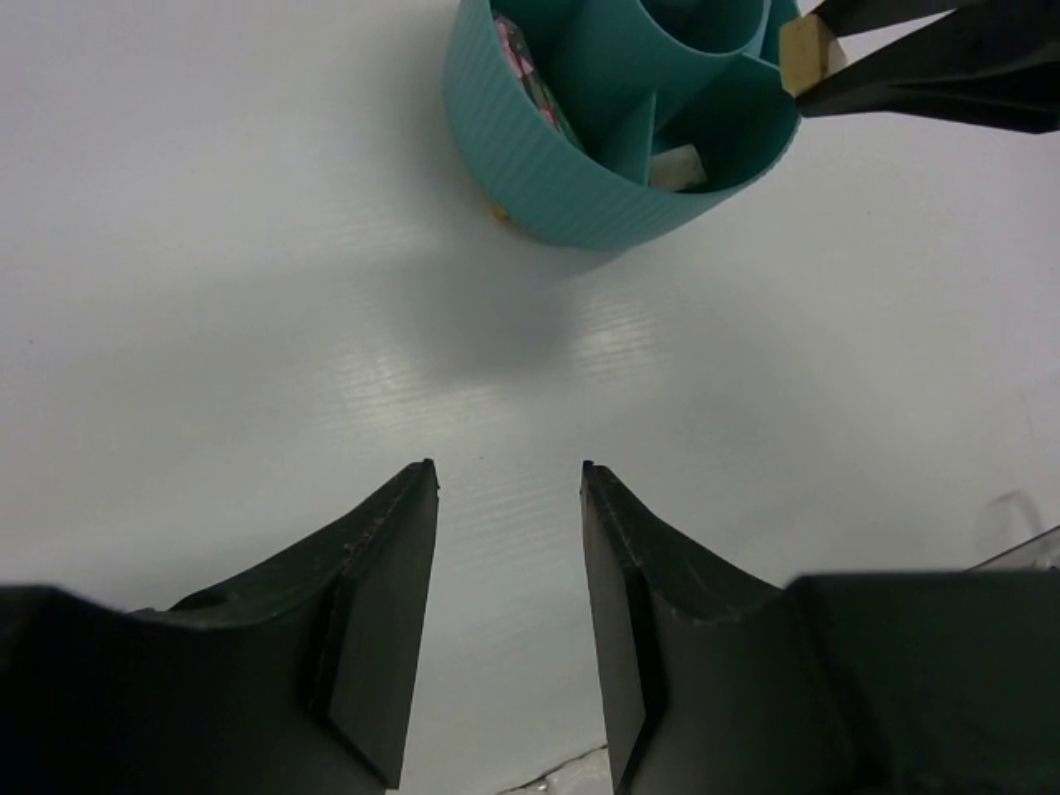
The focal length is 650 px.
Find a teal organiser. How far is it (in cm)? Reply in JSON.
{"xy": [650, 75], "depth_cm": 24.6}
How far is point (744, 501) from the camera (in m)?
0.36
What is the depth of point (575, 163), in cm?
24.4
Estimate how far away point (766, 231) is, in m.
0.38
